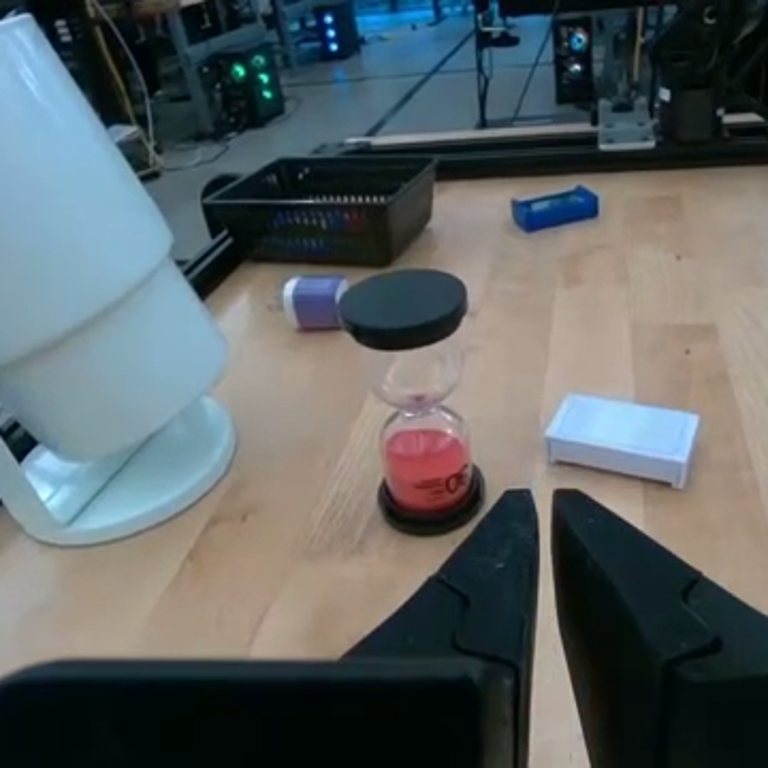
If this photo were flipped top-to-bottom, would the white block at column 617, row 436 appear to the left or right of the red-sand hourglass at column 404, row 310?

right

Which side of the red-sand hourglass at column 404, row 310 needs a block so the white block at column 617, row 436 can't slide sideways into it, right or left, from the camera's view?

right

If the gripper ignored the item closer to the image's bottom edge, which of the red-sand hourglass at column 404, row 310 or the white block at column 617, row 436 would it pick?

the red-sand hourglass

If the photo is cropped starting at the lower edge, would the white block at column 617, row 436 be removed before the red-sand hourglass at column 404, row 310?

yes

